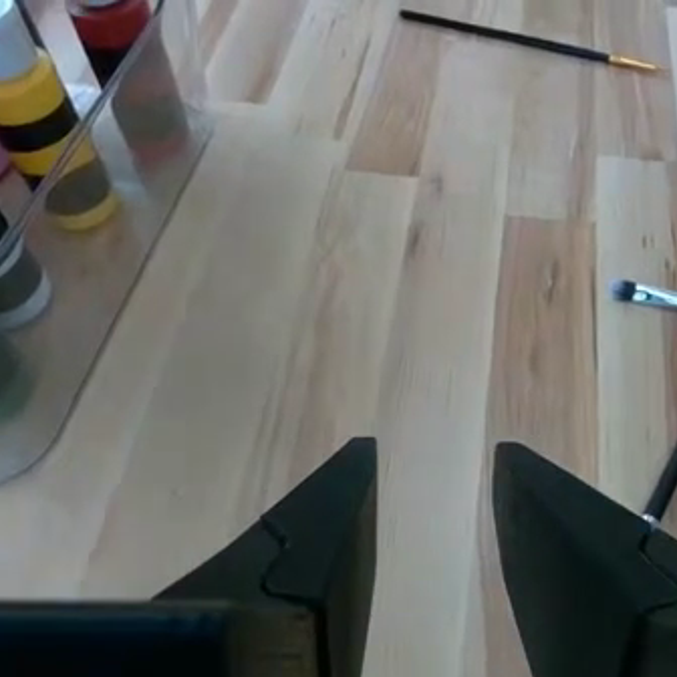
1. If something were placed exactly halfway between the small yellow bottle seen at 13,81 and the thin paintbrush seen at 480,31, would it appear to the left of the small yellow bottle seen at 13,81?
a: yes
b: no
b
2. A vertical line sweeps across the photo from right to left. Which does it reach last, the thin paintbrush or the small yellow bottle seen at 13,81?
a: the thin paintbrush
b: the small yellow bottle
b
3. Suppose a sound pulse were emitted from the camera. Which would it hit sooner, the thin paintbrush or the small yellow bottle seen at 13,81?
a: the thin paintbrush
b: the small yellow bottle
b
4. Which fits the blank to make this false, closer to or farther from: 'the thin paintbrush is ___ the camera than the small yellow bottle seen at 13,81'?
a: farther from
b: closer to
b
